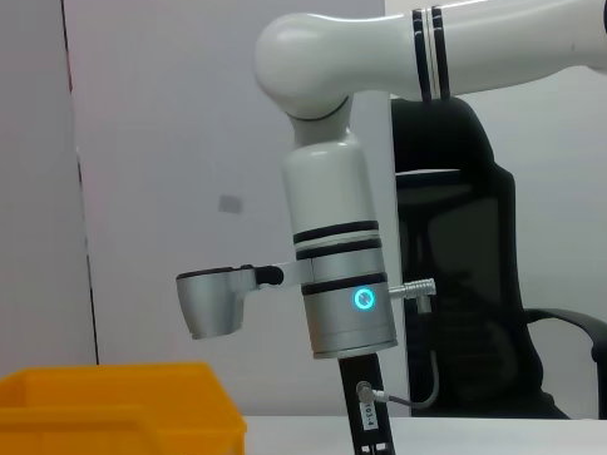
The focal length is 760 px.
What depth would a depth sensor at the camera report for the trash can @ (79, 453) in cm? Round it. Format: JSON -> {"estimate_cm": 57}
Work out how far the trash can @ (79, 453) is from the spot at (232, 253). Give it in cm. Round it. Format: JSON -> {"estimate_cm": 41}
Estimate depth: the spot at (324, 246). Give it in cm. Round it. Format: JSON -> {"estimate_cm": 53}
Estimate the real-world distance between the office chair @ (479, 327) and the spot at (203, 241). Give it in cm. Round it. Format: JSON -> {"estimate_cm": 114}
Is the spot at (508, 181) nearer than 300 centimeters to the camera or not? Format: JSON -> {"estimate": true}
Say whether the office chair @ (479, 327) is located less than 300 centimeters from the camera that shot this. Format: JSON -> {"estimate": true}
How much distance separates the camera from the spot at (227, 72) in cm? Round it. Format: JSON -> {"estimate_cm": 93}
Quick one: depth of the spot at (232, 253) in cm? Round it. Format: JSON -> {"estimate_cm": 94}
